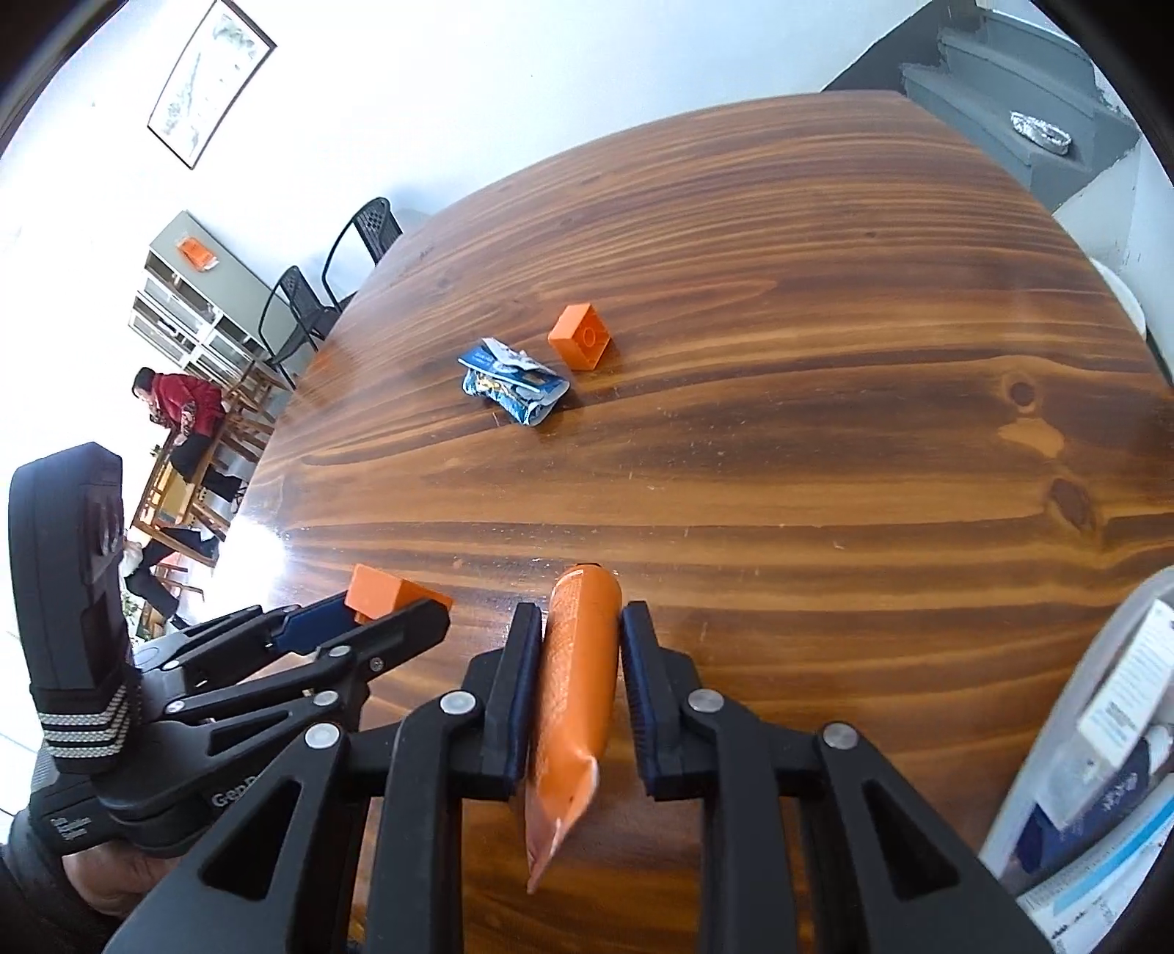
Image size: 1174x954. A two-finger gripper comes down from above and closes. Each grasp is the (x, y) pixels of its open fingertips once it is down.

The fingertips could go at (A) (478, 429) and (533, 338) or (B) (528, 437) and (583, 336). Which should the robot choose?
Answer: A

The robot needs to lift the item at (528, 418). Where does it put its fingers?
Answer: [[486, 420], [542, 356]]

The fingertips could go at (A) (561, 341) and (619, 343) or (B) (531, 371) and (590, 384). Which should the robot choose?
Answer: A

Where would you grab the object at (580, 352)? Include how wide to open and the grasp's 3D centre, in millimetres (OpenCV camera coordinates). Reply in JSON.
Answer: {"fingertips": [[566, 376], [605, 319]], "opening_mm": 52, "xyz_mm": [5, -100, 280]}

